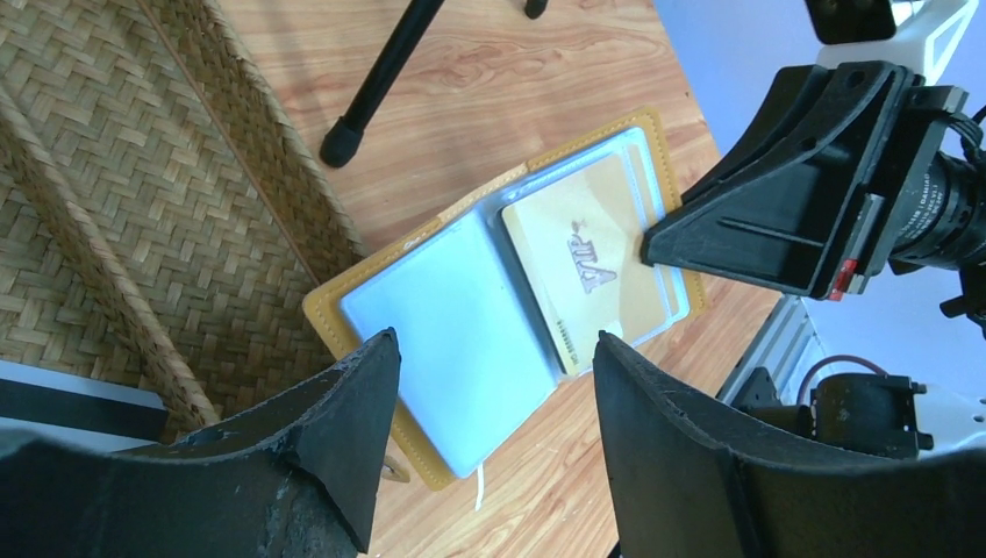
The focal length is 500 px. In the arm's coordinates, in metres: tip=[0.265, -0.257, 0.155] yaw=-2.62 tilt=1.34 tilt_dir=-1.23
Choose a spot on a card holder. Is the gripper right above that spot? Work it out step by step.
Card holder: at (443, 287)
Going straight down, the gripper lands at: (416, 370)
Error right in the picture: about 0.002 m
Error up in the picture: about 0.029 m
Picture right, in the arm's axes = (cos(yaw), sin(yaw)) = (cos(-2.62), sin(-2.62)) = (-0.867, -0.498)
Picture up, in the arm's axes = (-sin(yaw), cos(yaw)) = (0.498, -0.867)
Move = error right * picture right + error up * picture up = 0.002 * (-0.867, -0.498) + 0.029 * (0.498, -0.867) = (0.013, -0.026) m
New position = tip + move = (0.265, -0.257) + (0.013, -0.026) = (0.278, -0.283) m
Length of the move = sqrt(0.013^2 + (-0.026)^2) = 0.029 m
Lined up (within 0.02 m)? 0.029 >= 0.02, so no
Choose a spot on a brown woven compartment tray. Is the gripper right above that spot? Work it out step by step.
Brown woven compartment tray: at (162, 171)
Going straight down, the gripper lands at: (416, 370)
Error right in the picture: about -0.094 m
Error up in the picture: about 0.095 m
Picture right, in the arm's axes = (cos(yaw), sin(yaw)) = (cos(-2.62), sin(-2.62)) = (-0.867, -0.498)
Picture up, in the arm's axes = (-sin(yaw), cos(yaw)) = (0.498, -0.867)
Move = error right * picture right + error up * picture up = -0.094 * (-0.867, -0.498) + 0.095 * (0.498, -0.867) = (0.129, -0.036) m
New position = tip + move = (0.265, -0.257) + (0.129, -0.036) = (0.394, -0.293) m
Length of the move = sqrt(0.129^2 + (-0.036)^2) = 0.134 m
Lined up (within 0.02 m)? 0.134 >= 0.02, so no
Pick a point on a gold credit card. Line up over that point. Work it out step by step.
Gold credit card: at (577, 227)
Going straight down, the gripper lands at: (416, 370)
Error right in the picture: about 0.045 m
Error up in the picture: about 0.057 m
Picture right, in the arm's axes = (cos(yaw), sin(yaw)) = (cos(-2.62), sin(-2.62)) = (-0.867, -0.498)
Picture up, in the arm's axes = (-sin(yaw), cos(yaw)) = (0.498, -0.867)
Move = error right * picture right + error up * picture up = 0.045 * (-0.867, -0.498) + 0.057 * (0.498, -0.867) = (-0.011, -0.072) m
New position = tip + move = (0.265, -0.257) + (-0.011, -0.072) = (0.254, -0.329) m
Length of the move = sqrt((-0.011)^2 + (-0.072)^2) = 0.073 m
Lined up already (within 0.02 m)? 0.073 >= 0.02, so no
